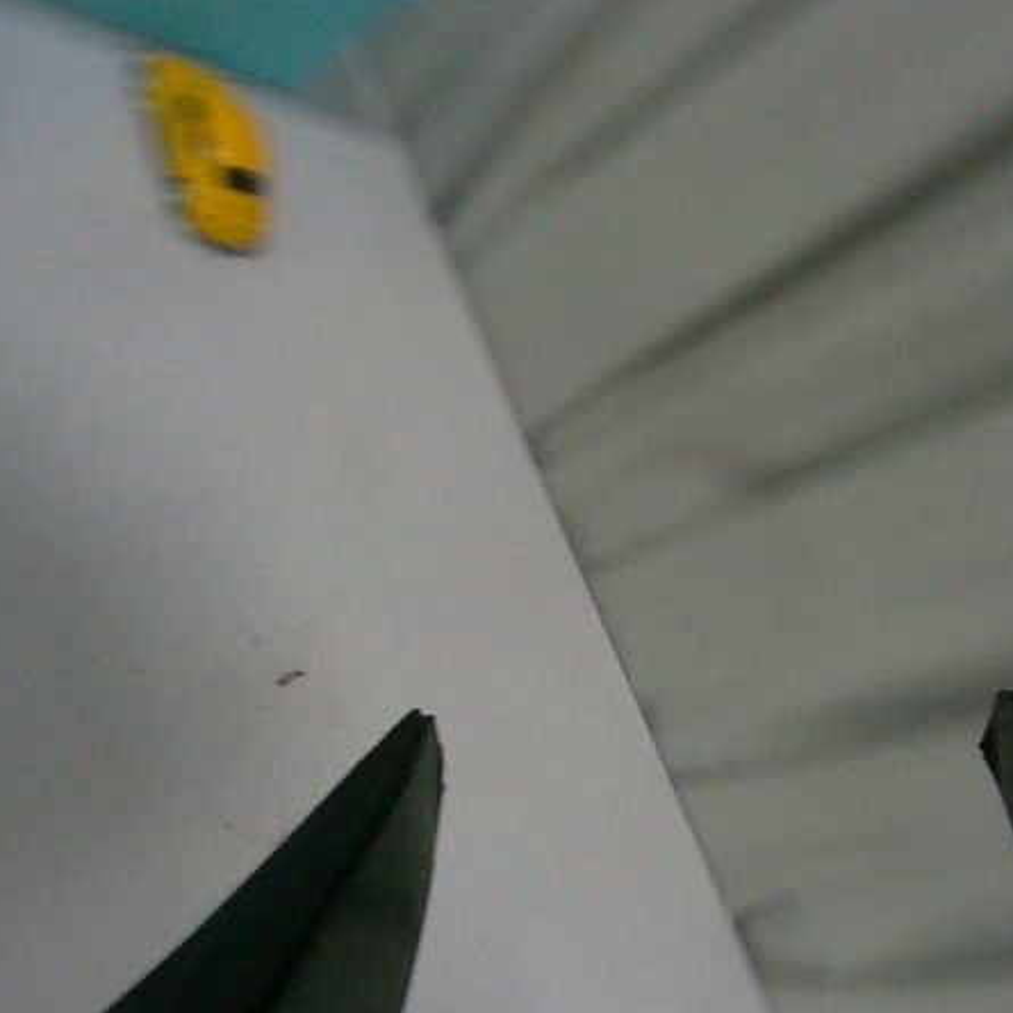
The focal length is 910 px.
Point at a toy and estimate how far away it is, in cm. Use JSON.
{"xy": [210, 151], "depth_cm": 39.6}
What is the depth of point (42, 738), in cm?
27.4
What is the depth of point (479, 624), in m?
0.453
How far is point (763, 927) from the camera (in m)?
0.521
